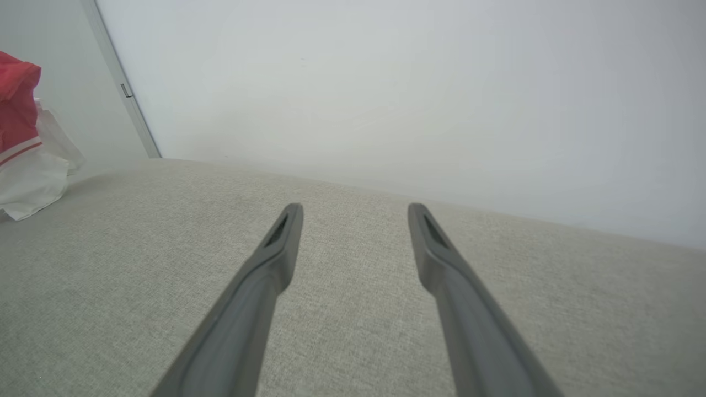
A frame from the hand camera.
At what distance from the camera does point x=598, y=358 appear? In millimeters, please.

164 millimetres

More than 200 millimetres between the camera and point x=498, y=235? Return a boolean.

True

Estimate the true distance between point x=78, y=190 and point x=267, y=198. In millimeters, please.

325 millimetres

Point x=465, y=70 from point x=498, y=235, distance? In millimeters, please.

252 millimetres

How far does point x=267, y=198 lie from the point of view of this shot? In millimeters, please.

354 millimetres

Would you say point x=387, y=176 sits under 300 millimetres away from the camera? Return a boolean.

False

Which is further off, point x=465, y=70 or point x=384, y=169?

Point x=384, y=169

